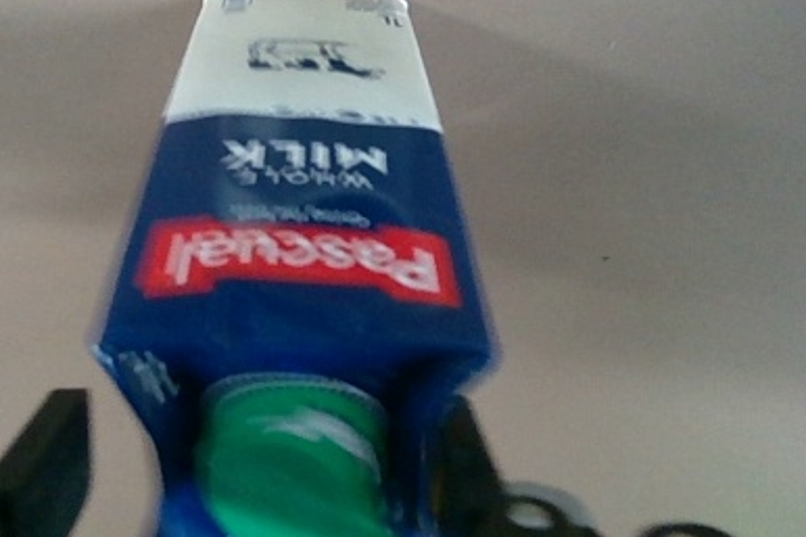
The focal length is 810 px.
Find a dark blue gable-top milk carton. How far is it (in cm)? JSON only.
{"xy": [291, 339], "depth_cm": 13.0}
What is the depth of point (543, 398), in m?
0.39
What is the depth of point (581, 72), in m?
0.31
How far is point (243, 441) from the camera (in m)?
0.13
